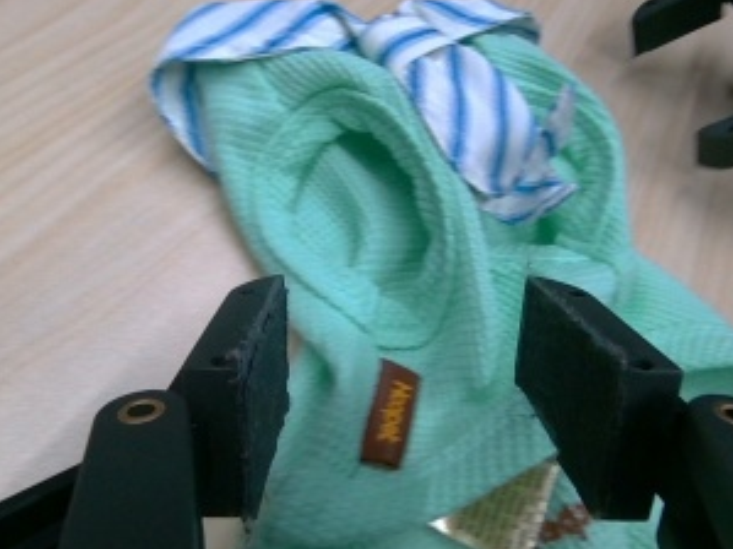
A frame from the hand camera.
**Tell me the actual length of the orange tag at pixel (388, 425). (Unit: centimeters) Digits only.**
2.5

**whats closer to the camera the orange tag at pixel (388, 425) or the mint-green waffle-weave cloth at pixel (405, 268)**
orange tag

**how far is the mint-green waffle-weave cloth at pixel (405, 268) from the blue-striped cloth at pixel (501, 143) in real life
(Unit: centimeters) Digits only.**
4.6

